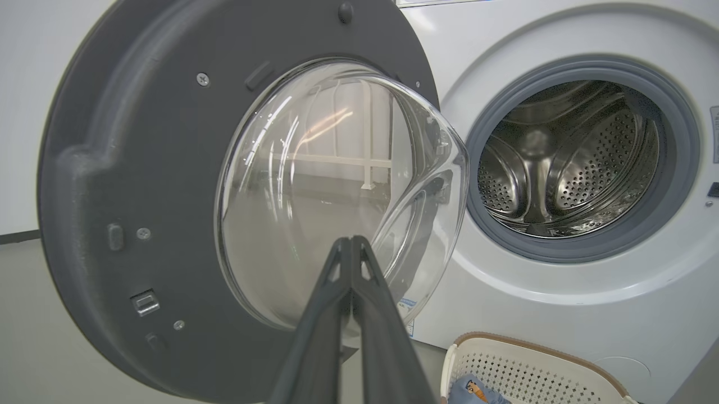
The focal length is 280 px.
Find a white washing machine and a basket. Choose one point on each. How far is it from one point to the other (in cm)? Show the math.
White washing machine: at (582, 275), depth: about 46.5 cm
Basket: at (537, 375), depth: about 50.4 cm
Difference in the image plane: about 20.5 cm
Depth difference = 50.4 - 46.5 = 3.9 cm
Total distance = sqrt(difference in the image plane^2 + depth difference^2) = sqrt(20.5^2 + 3.9^2) = 20.9 cm
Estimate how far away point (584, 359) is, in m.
0.462
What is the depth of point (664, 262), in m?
0.407
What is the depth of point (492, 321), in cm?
54.5
